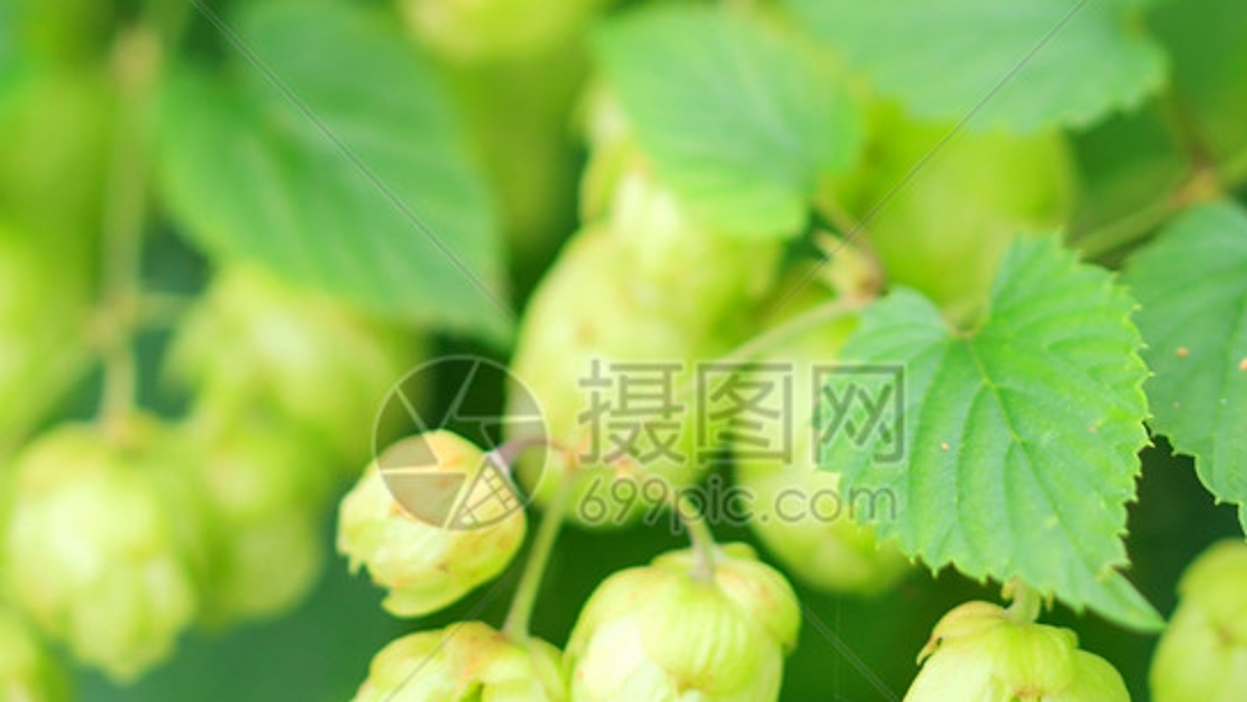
From where the picture was taken, the green stem at (127, 212) is about 33 cm away.
